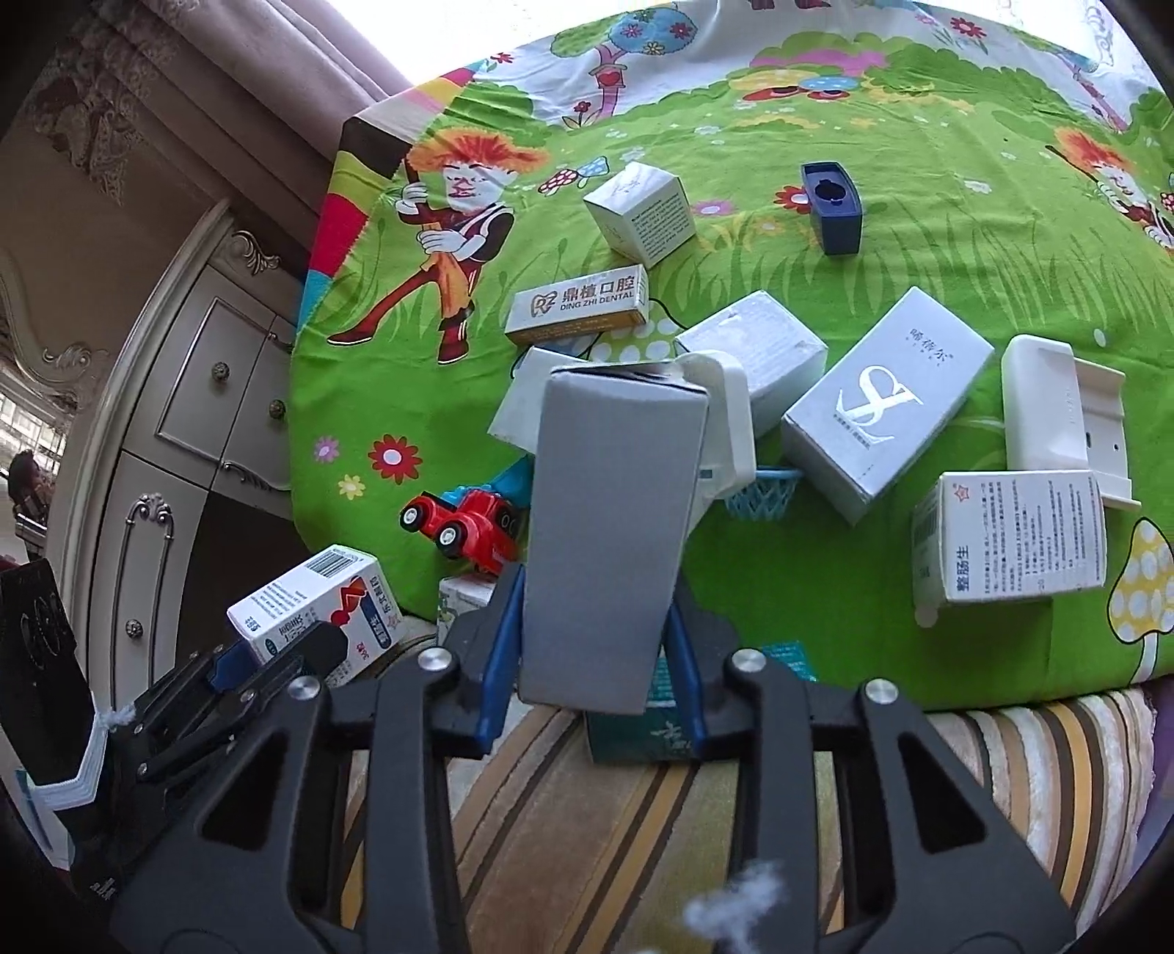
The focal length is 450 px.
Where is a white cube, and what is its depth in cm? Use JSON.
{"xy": [642, 209], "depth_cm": 20.5}
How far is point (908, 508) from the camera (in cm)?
14.0
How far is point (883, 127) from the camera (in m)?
0.213
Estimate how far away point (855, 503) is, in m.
0.127
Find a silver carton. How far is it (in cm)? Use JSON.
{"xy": [880, 404], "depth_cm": 12.6}
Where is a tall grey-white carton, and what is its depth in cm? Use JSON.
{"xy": [616, 500], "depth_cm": 9.6}
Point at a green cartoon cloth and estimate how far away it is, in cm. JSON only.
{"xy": [807, 624], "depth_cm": 14.2}
